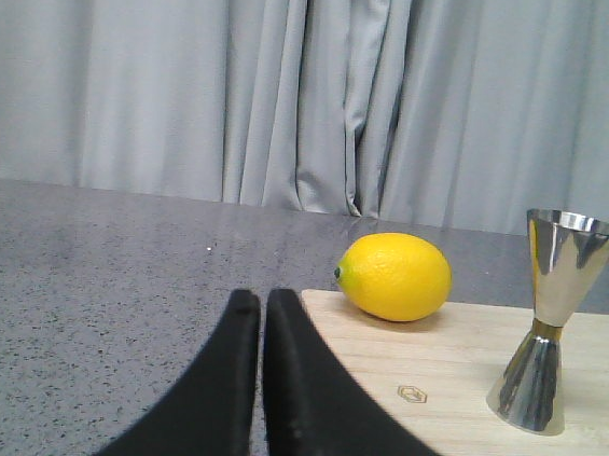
Q: Where is the lemon at (393, 276) relative to the jigger at (552, 321) in the image, left or right?
A: Left.
Q: Assess: does a 8 centimeters forward motion of the gripper take the fingertips past the jigger at (552, 321)? (Y/N)
A: N.
